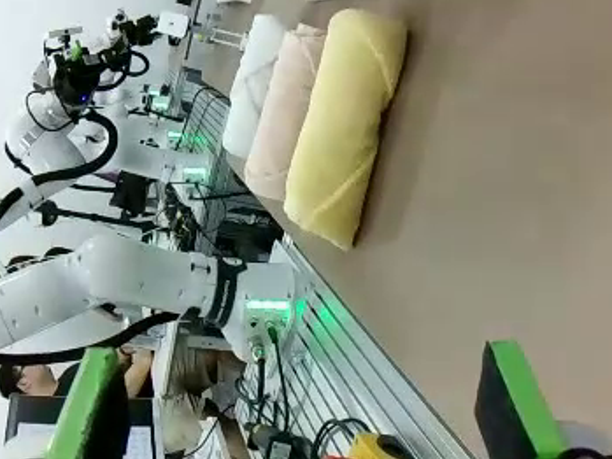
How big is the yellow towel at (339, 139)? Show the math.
Actual size ≈ 21.1 cm
Opposite edges: (314, 233), (373, 15)
Apparent size = √((373 − 314)² + (233 − 15)²) = 226 px
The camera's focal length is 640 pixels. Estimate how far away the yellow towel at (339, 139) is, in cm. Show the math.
Depth = focal length × actual size / apparent size = 640 × 21.1 / 226 = 59.8 cm
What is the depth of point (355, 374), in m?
0.876
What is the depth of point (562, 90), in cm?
38.0
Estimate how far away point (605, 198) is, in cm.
32.9
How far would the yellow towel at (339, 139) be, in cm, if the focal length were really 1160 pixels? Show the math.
Depth = focal length × actual size / apparent size = 1160 × 21.1 / 226 = 108.3 cm
